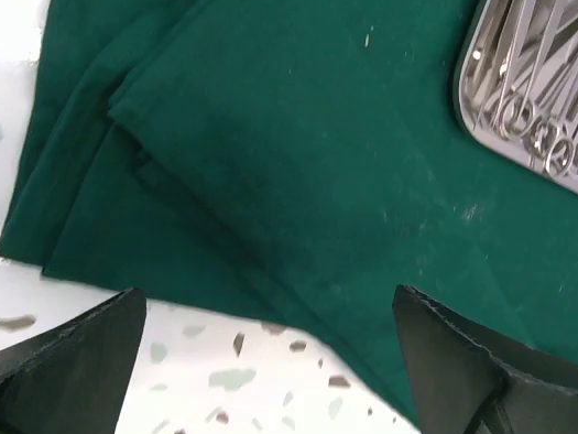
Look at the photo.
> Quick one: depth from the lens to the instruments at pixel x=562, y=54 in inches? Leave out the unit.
10.5
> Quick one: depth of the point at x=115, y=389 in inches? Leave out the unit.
4.8
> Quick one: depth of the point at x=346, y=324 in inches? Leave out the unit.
9.7
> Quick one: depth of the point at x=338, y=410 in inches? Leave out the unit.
10.4
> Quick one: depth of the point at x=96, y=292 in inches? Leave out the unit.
7.4
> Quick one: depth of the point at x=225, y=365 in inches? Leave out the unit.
8.8
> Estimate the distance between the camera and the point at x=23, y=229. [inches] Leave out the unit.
6.6
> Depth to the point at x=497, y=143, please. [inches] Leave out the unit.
10.1
